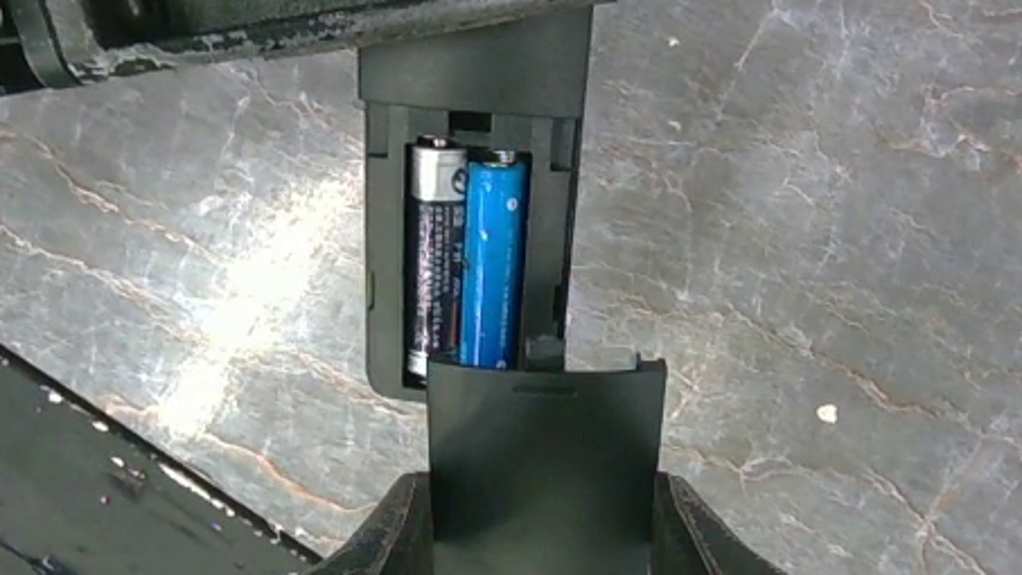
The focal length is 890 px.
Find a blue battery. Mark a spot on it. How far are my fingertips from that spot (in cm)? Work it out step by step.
Where the fingertips would meet: at (544, 497), depth ~ 14.9 cm
Blue battery: at (499, 174), depth ~ 15.0 cm
Forward = object depth - fingertip depth = 15.0 - 14.9 = 0.1 cm
Right of the fingertips ~ -0.8 cm
Down from the fingertips ~ -5.5 cm
Total distance = sqrt(forward**2 + right**2 + down**2) = sqrt(0.1**2 + (-0.8)**2 + (-5.5)**2) = 5.6 cm
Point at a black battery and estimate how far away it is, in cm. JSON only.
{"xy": [438, 163], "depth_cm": 14.9}
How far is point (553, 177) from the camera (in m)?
0.151
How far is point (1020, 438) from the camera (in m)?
0.309
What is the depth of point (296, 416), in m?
0.313
